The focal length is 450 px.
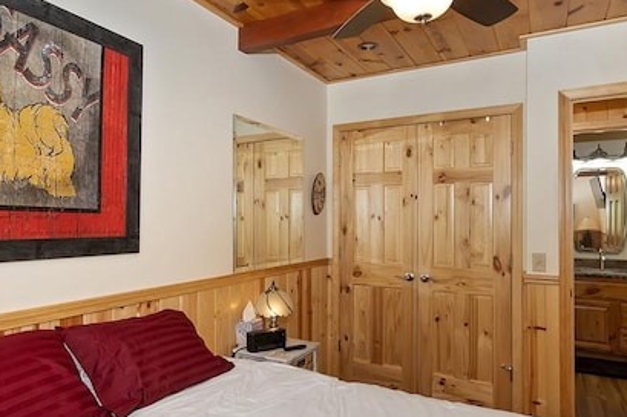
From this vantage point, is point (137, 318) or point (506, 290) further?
point (506, 290)

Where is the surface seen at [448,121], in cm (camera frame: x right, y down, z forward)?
(101, -65, 348)

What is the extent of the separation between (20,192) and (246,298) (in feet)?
4.91

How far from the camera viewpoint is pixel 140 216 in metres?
2.12

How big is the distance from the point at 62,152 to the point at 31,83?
0.27 meters

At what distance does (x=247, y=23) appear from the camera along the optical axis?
2.83m

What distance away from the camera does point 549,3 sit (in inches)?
103

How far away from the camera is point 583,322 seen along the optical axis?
14.3 ft

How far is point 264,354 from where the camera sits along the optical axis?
2579 mm

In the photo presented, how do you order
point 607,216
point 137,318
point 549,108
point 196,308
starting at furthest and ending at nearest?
1. point 607,216
2. point 549,108
3. point 196,308
4. point 137,318

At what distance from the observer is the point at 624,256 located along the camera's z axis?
4731 mm

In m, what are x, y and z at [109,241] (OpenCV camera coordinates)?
(-0.90, 0.15, 1.96)

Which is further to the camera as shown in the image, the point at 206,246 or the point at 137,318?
the point at 206,246

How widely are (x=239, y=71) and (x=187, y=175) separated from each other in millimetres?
835

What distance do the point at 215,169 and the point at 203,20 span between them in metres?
0.83

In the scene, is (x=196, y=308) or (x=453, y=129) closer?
(x=196, y=308)

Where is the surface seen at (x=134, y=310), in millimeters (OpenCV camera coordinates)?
(-835, 475, 2065)

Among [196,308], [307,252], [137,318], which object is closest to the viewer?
[137,318]

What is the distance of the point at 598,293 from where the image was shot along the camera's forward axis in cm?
432

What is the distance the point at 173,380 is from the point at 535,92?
110 inches

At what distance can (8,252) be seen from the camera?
1586 millimetres

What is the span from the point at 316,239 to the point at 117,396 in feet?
7.59

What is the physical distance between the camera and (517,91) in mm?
3242
